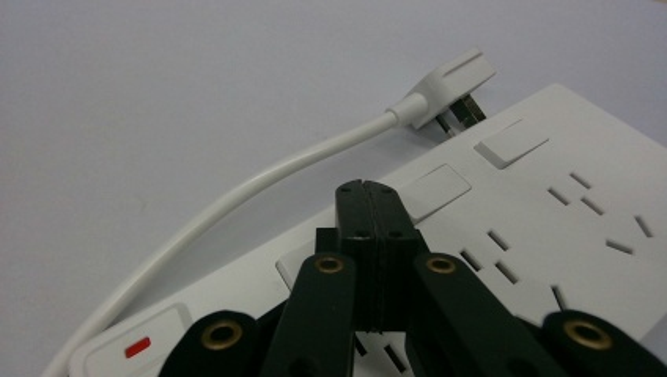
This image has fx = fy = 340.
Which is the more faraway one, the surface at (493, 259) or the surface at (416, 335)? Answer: the surface at (493, 259)
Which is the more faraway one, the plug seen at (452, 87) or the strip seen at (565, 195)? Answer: the plug
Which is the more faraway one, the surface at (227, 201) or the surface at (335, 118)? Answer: the surface at (335, 118)
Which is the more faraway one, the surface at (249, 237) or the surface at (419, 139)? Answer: the surface at (419, 139)
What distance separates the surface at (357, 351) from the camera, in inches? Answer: 3.1 inches
